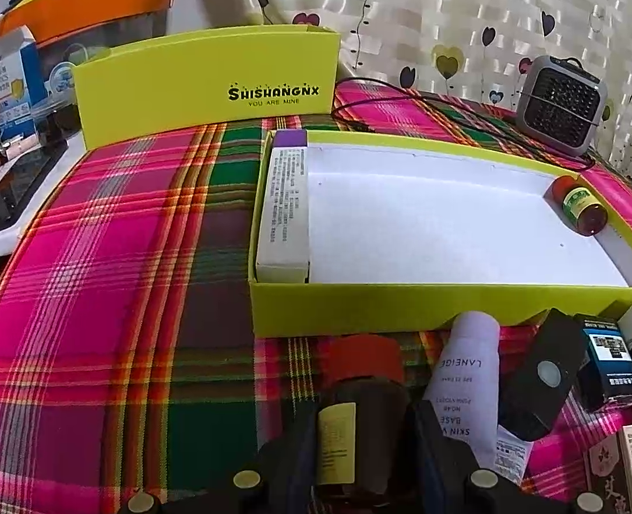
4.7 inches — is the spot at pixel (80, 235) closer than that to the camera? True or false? False.
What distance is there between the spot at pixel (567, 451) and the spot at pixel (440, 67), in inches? 28.1 inches.
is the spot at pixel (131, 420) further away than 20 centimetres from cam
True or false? False.
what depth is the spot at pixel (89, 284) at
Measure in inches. 7.0 inches.
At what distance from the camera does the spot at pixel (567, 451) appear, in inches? 4.5 inches.
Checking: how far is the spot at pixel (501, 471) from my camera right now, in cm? 9.7 centimetres.
